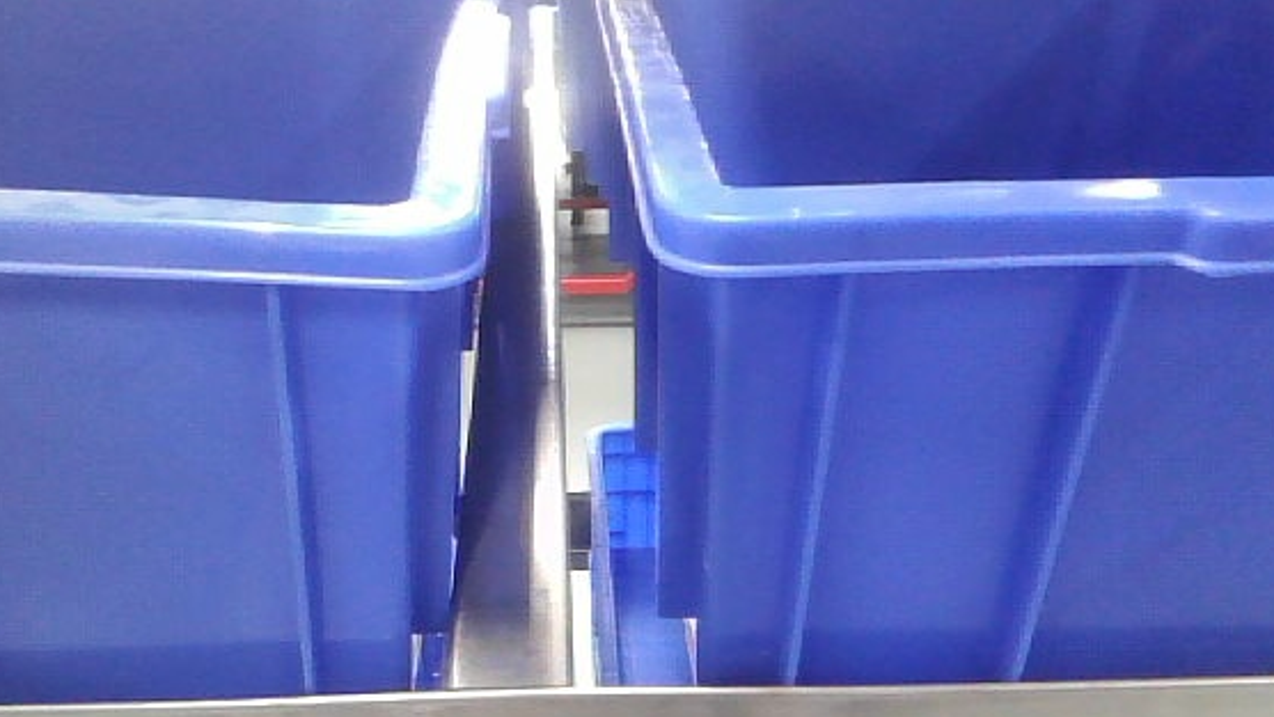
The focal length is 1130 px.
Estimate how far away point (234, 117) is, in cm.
57.1
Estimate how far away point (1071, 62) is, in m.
0.694
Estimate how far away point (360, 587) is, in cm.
32.4
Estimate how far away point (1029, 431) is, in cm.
30.2
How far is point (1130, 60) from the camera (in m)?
0.688
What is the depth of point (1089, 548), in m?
0.323
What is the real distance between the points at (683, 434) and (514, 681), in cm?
9.0
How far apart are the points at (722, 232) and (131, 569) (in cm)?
19.1
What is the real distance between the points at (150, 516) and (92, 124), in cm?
34.7
